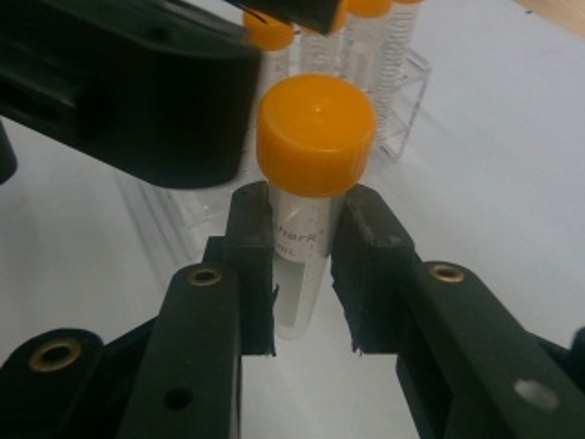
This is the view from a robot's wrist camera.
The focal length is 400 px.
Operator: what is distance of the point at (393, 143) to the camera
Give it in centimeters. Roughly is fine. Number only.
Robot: 27
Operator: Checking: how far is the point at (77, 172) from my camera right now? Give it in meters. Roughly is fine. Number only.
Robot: 0.26
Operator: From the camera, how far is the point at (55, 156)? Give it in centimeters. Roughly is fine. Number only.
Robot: 27
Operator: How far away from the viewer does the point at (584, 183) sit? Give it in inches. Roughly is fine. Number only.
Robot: 10
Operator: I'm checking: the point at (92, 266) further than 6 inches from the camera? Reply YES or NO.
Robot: YES
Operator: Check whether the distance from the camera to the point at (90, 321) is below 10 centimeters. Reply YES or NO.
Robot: NO
